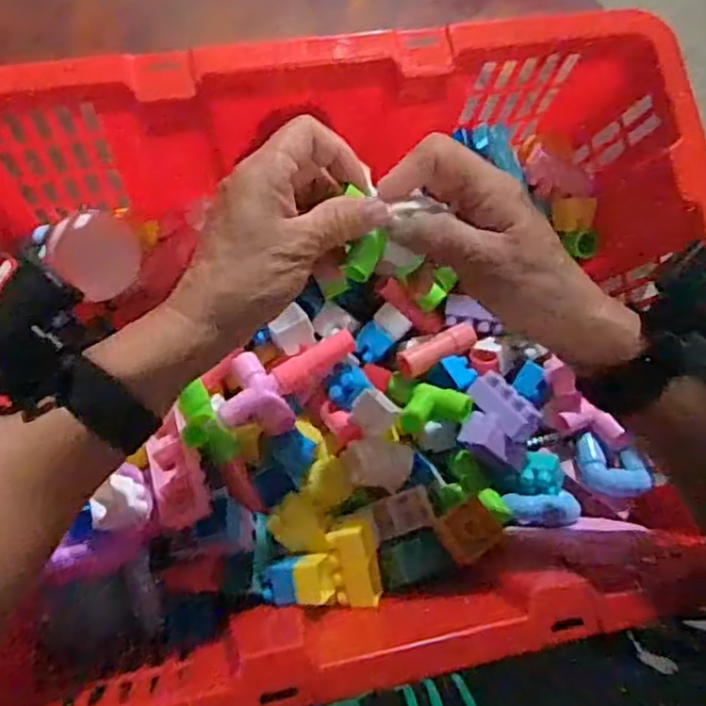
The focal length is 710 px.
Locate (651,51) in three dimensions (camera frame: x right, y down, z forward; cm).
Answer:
(18.1, -18.3, 42.7)

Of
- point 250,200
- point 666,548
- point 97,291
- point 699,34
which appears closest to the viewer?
point 250,200

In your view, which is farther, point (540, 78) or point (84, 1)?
point (84, 1)

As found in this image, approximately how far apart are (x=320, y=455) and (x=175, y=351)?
0.174 m

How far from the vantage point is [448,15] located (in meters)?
0.765

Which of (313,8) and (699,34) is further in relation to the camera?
(699,34)

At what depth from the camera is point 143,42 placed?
752mm

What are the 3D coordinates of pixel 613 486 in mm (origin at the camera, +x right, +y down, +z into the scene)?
(172, 88, 471)

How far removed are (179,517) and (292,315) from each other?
14.3cm

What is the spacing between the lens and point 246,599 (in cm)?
41.3

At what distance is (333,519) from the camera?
443mm

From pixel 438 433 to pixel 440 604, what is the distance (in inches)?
4.20

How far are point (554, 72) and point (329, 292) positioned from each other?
20.6cm

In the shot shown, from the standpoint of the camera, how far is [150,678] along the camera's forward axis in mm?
365

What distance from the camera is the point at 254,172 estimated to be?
1.065 ft

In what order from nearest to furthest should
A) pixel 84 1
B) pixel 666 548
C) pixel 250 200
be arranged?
pixel 250 200 < pixel 666 548 < pixel 84 1

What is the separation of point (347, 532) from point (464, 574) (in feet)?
0.258

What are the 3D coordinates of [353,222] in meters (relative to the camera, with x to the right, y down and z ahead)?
(0.000, -0.063, 0.343)

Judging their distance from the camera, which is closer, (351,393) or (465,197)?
(465,197)

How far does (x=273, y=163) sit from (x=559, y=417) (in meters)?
0.263

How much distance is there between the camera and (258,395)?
443mm

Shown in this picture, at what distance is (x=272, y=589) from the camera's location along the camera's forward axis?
412 millimetres

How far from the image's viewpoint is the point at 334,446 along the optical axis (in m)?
0.462
